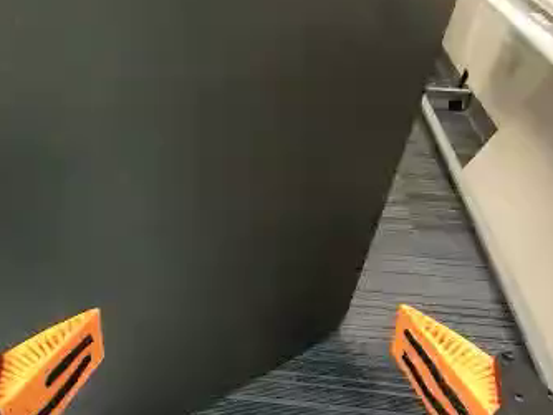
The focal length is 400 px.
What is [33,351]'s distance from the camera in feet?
0.43

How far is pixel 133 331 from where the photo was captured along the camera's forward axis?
64.8cm

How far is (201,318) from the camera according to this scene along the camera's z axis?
74.0cm

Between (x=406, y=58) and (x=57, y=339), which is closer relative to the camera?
(x=57, y=339)

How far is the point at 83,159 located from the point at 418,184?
1.52m

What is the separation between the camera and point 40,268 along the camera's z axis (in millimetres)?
467

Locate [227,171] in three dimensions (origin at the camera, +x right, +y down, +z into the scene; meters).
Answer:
(-0.071, -0.051, 0.557)

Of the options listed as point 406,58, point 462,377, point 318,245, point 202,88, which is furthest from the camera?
point 318,245

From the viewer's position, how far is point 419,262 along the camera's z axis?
1403 mm

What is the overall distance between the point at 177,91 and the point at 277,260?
0.42 m

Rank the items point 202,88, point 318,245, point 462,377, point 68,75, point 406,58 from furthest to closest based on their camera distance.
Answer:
point 318,245 → point 406,58 → point 202,88 → point 68,75 → point 462,377

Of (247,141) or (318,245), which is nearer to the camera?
(247,141)

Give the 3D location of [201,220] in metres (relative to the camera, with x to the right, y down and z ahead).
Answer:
(-0.115, 0.020, 0.587)

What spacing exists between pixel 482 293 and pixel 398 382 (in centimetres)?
45.7

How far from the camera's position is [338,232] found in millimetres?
839

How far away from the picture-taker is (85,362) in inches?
6.49

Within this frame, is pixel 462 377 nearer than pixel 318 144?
Yes

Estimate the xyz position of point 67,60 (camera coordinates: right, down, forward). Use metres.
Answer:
(-0.196, -0.138, 0.358)

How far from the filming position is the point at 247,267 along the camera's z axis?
0.73 meters

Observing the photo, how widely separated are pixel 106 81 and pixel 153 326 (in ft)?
1.46

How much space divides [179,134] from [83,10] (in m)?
0.17

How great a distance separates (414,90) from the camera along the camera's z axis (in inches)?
27.26

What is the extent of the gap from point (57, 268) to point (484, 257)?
1.39 meters
